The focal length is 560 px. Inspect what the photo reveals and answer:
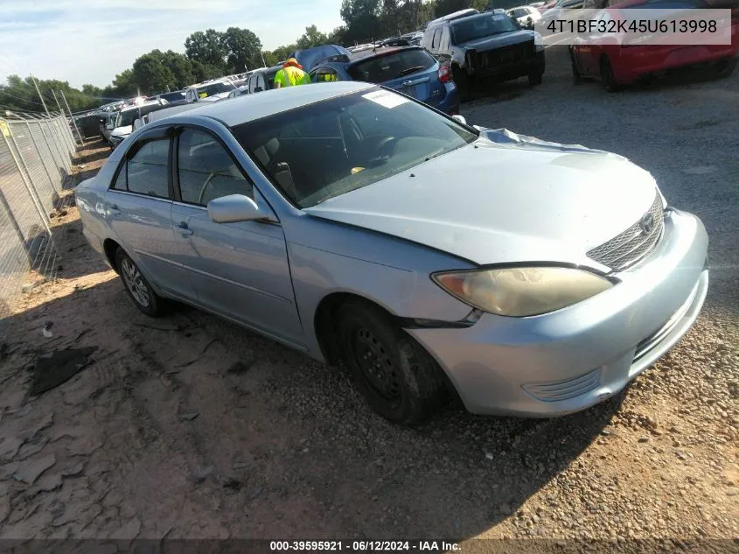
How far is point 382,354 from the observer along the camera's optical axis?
9.04 feet

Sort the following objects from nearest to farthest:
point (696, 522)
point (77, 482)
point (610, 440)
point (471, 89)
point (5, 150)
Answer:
point (696, 522) → point (610, 440) → point (77, 482) → point (5, 150) → point (471, 89)

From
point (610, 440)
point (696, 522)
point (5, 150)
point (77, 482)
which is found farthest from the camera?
point (5, 150)

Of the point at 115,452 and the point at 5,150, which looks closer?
the point at 115,452

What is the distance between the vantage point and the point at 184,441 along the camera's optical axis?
10.6 ft

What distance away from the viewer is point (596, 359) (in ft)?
7.36

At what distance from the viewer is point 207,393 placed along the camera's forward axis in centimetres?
367

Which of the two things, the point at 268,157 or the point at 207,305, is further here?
the point at 207,305

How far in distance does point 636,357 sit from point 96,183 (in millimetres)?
4488

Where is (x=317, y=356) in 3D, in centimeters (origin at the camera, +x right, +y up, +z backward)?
(-29, -44, -313)

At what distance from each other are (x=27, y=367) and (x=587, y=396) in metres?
4.29

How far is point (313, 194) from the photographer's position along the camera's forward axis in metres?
3.08

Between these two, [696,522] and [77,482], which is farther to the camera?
[77,482]

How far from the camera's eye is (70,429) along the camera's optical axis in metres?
3.57

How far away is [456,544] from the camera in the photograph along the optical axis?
2.26 meters

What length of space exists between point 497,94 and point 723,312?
1077 cm

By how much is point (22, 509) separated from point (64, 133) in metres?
24.0

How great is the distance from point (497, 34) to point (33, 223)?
10.2 m

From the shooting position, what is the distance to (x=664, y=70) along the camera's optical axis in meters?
9.07

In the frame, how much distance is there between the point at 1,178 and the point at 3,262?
1.64 m

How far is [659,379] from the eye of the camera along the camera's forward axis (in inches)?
114

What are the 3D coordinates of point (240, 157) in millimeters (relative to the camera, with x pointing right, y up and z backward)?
(-753, 692, -3285)

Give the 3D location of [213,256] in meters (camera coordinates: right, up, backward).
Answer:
(-0.97, 0.12, -3.50)
